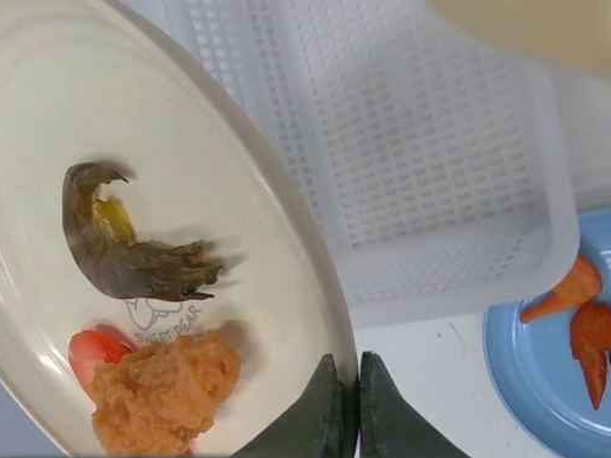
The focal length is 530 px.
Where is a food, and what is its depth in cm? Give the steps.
Position in the image: (135, 269)
Opposite edges: (62, 191), (188, 299)
Size in pixels = sqrt((188 - 62)**2 + (299 - 191)**2) = 166 px
Real size ~ 5.5 cm
Depth = focal length * real size / size in pixels = 530 * 5.5 / 166 = 17.6 cm
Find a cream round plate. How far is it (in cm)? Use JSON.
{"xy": [31, 86], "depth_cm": 15.4}
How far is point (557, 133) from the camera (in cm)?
28.5
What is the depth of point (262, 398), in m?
0.17
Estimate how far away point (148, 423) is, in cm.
17.8
